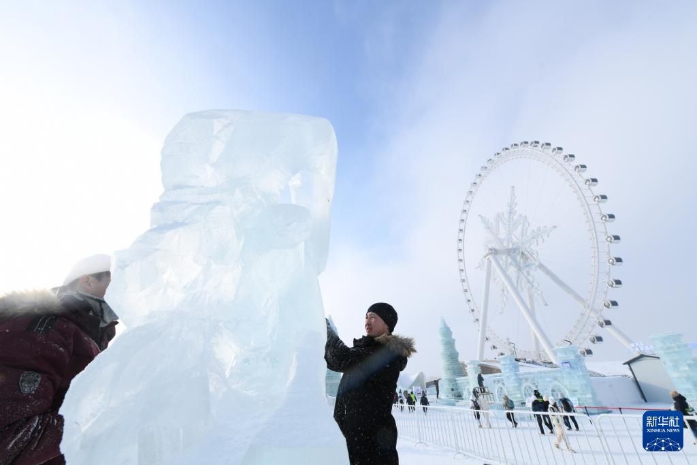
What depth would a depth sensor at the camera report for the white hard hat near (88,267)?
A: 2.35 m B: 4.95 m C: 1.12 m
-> A
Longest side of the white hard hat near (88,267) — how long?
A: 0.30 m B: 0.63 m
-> A
